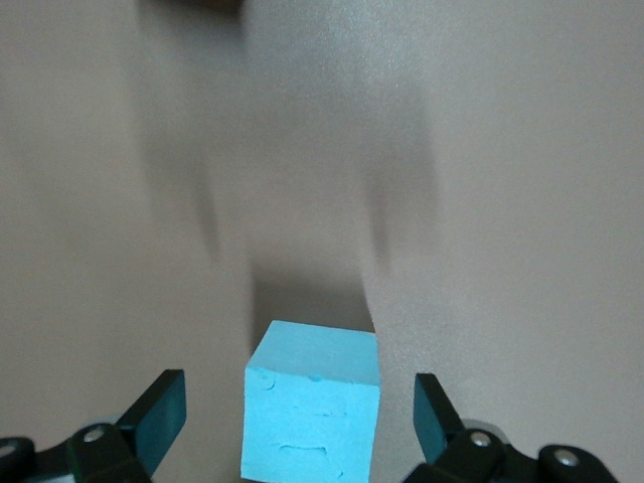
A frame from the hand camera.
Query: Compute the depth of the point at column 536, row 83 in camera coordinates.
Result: 19.3 centimeters or so.
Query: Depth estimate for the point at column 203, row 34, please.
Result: 20.5 centimeters.
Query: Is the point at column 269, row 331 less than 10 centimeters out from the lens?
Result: no
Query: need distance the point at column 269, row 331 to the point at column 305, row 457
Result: ~6.6 centimeters
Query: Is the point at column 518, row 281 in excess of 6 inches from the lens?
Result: yes
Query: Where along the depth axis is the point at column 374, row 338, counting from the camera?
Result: Roughly 22.1 centimeters.
